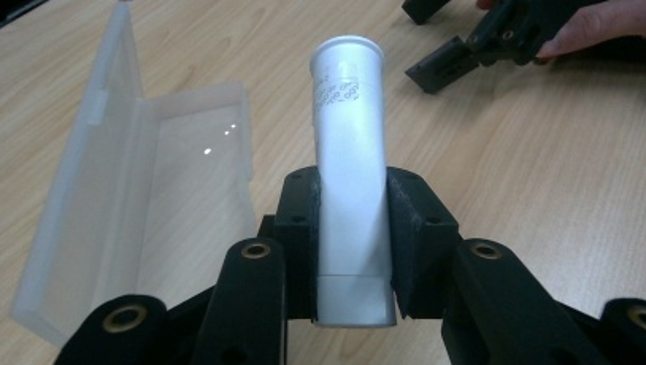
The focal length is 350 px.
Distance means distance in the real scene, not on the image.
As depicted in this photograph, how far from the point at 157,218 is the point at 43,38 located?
278mm

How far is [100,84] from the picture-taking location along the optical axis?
151 millimetres

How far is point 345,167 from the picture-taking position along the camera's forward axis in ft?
0.327

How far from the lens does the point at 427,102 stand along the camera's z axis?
23.6cm

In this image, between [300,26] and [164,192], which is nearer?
[164,192]

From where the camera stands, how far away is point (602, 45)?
0.237 meters

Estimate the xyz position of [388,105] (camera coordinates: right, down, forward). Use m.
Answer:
(0.045, -0.053, 0.238)

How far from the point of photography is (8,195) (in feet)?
0.764

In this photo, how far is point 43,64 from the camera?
0.316 m

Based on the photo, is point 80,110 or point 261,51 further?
point 261,51

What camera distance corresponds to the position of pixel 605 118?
21.4cm

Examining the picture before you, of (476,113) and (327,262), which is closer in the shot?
(327,262)

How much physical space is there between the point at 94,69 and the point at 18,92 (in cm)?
21.6

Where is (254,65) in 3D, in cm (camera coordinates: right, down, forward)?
(-5.5, -9.4, 27.8)

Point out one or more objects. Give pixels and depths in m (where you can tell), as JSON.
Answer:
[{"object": "clear case", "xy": [132, 210]}, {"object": "white tube", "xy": [348, 162], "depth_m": 0.100}]

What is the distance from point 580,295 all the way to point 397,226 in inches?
5.12

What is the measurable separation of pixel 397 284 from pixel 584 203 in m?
0.156

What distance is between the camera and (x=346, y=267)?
0.296 ft
